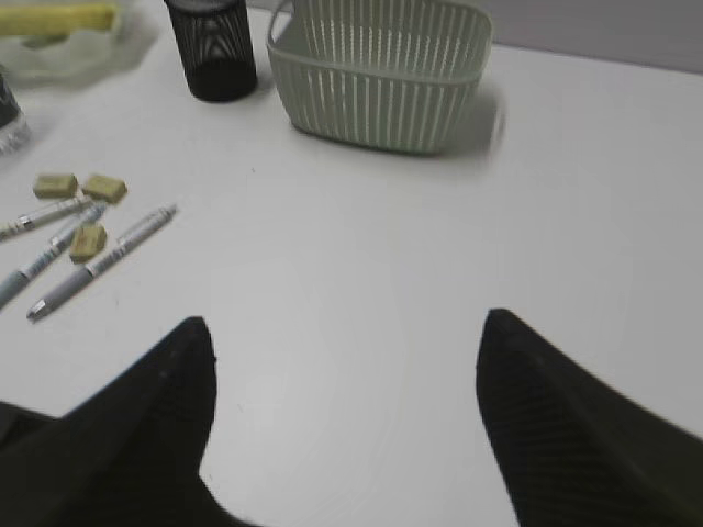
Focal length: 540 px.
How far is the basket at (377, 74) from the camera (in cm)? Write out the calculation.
Actual span: about 18.8 cm
Edge pixels: (275, 76), (480, 76)
Span in the image = 480 - 275 = 205 px
Distance from the camera = focal length * actual span / span in the image = 540 * 18.8 / 205 = 49.5 cm
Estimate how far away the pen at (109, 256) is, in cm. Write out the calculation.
Actual span: about 14.5 cm
Edge pixels: (29, 319), (175, 206)
Span in the image = sqrt((175 - 29)^2 + (319 - 206)^2) = 185 px
Distance from the camera = focal length * actual span / span in the image = 540 * 14.5 / 185 = 42.3 cm
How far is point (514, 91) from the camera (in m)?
0.59
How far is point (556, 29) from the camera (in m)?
0.62
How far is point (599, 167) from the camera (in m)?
0.51
